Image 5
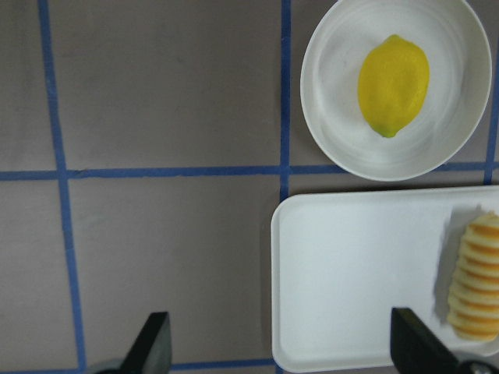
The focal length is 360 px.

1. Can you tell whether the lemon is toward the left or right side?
right
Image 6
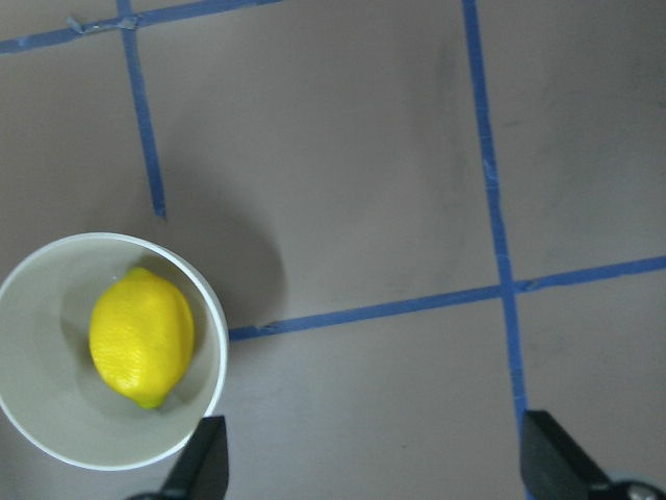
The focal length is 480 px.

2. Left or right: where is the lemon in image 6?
left
